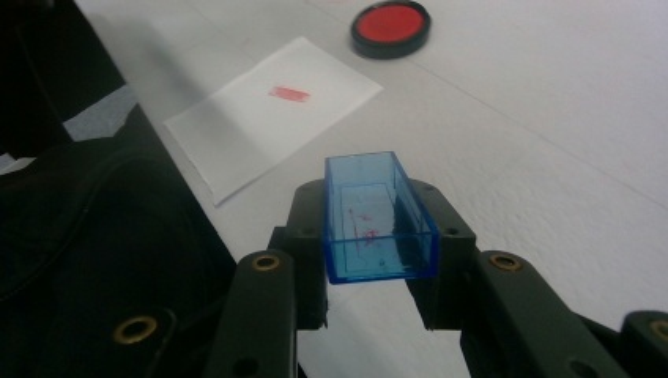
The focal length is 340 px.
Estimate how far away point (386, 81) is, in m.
0.273
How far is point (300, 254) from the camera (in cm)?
7.7
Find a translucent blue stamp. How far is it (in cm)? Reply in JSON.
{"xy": [402, 243], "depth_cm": 7.7}
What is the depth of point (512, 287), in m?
0.062
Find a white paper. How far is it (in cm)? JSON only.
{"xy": [244, 129], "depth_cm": 26.9}
